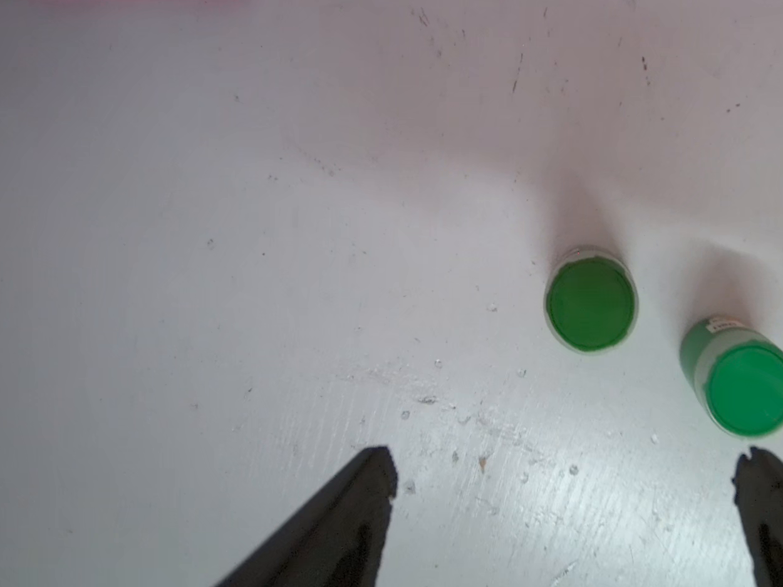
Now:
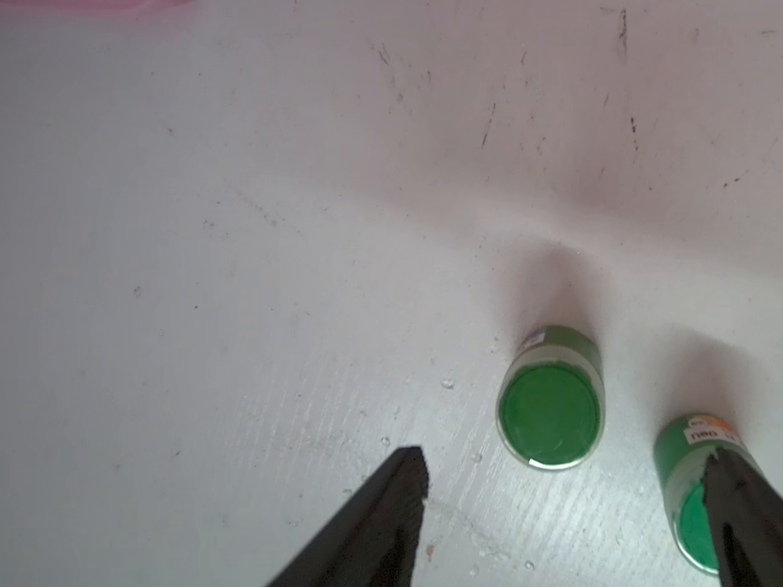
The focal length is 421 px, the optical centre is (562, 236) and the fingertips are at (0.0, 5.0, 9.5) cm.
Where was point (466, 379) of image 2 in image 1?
[508, 301]
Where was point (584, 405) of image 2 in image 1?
[620, 296]
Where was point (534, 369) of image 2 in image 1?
[575, 265]
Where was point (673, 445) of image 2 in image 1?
[697, 339]
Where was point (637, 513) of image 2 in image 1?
[668, 413]
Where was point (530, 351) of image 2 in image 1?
[568, 257]
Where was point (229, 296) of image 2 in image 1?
[293, 242]
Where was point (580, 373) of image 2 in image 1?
[618, 268]
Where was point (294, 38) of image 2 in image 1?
[343, 9]
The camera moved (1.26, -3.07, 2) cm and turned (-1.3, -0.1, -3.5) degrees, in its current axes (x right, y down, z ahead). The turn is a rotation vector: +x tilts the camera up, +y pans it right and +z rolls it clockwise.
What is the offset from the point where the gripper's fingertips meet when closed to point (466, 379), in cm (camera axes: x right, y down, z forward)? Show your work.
Same point in image 1: (508, 301)
Lens distortion: small
Corrected for the turn = (508, 301) rotated by (1.3, 0.1, 3.5) degrees = (505, 288)
Shift in y = 288 − 379 = -91 px
Pixels from centre = 288 − 236 = 52 px
Depth = (focal length × move down − pixels from centre × move ahead) / shift = (421 × (-3.07) − 52 × 2) / (-91) = (-1292.47 − 104) / (-91) = -1396.47 / (-91) = 15.3 cm
Right of the camera ≈ -3.5 cm
Down from the camera ≈ 4.9 cm
From the fingertips = (right, down, depth) − fingertips = (-3.5, 4.9, 15.3) − (0.0, 5.0, 9.5) = (-3.5, -0.1, 5.8) cm
Between the fingers? no
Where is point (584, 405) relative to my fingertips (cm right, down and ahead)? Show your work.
Same point in image 1: (620, 296)
Lens distortion: small
Corrected for the turn = (620, 296) rotated by (1.3, 0.1, 3.5) degrees = (617, 290)
Shift in y = 290 − 405 = -115 px
Pixels from centre = 290 − 236 = 54 px
Depth = (focal length × move down − pixels from centre × move ahead) / shift = (421 × (-3.07) − 54 × 2) / (-115) = (-1292.47 − 108) / (-115) = -1400.47 / (-115) = 12.2 cm
Right of the camera ≈ 0.6 cm
Down from the camera ≈ 4.6 cm
From the fingertips = (right, down, depth) − fingertips = (0.6, 4.6, 12.2) − (0.0, 5.0, 9.5) = (0.6, -0.4, 2.7) cm
Between the fingers? no
